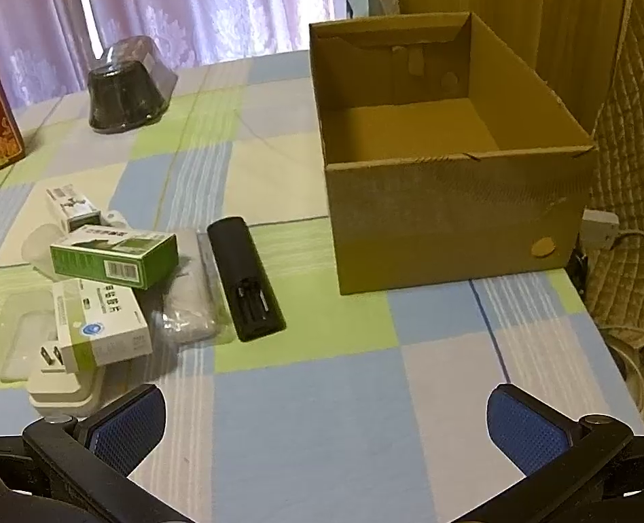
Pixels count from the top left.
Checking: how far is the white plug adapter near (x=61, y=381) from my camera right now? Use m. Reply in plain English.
The estimated depth of the white plug adapter near (x=61, y=381) from the camera is 0.355 metres.
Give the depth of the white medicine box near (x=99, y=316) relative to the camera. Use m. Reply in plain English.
From where the picture was taken, the white medicine box near (x=99, y=316) is about 0.370 metres away.
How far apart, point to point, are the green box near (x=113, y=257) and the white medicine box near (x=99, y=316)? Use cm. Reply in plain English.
The actual distance between the green box near (x=113, y=257) and the white medicine box near (x=99, y=316) is close to 6.2 centimetres.
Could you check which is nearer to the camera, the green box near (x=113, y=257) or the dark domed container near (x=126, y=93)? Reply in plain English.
Between the green box near (x=113, y=257) and the dark domed container near (x=126, y=93), the one that comes first in depth is the green box.
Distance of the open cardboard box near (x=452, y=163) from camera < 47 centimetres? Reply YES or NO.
YES
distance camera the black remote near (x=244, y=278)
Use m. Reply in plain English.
The black remote near (x=244, y=278) is at a depth of 0.443 metres.
